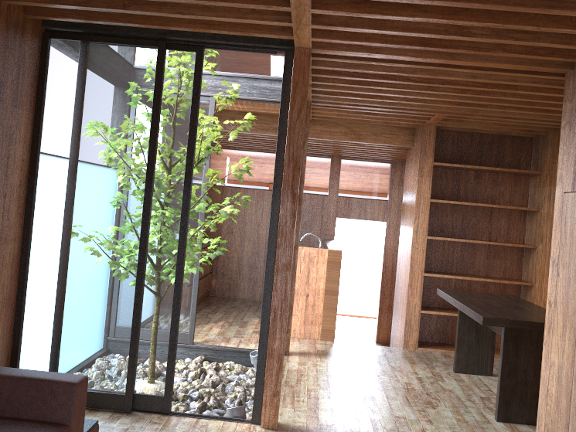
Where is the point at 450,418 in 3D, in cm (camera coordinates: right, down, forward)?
(110, 137, 469)

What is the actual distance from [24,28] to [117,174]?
1.00 meters

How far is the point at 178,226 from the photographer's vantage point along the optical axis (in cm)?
422

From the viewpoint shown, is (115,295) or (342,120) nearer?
(115,295)

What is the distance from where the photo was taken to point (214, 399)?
488cm

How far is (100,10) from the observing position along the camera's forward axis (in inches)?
144

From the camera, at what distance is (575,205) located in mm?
3854

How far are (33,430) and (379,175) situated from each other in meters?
7.24

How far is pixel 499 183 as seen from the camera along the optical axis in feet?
24.1

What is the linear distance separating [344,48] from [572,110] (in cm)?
139

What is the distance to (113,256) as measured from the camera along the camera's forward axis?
419 centimetres

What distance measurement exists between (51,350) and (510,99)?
3691mm

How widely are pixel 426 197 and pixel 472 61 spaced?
302 cm

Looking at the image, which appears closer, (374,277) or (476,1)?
(476,1)

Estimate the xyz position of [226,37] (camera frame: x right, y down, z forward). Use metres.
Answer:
(-0.37, -1.08, 4.12)

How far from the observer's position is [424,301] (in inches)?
291

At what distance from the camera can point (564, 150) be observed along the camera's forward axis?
13.4ft

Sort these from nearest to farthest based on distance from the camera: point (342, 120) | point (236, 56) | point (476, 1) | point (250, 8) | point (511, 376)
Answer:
point (476, 1), point (250, 8), point (511, 376), point (236, 56), point (342, 120)

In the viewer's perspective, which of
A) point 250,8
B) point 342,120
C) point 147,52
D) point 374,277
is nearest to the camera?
point 250,8

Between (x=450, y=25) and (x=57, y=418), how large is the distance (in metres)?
2.69

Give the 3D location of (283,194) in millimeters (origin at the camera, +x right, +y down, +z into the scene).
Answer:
(-28, -131, 4119)

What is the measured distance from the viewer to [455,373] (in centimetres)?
608

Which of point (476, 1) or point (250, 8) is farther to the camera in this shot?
point (250, 8)
